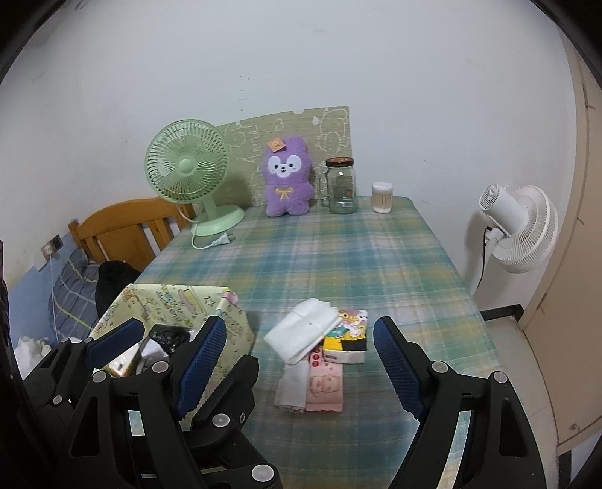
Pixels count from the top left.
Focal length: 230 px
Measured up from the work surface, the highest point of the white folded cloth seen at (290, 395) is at 1.7 cm.
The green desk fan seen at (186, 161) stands 29.7 cm high.
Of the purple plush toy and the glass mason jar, the purple plush toy is taller.
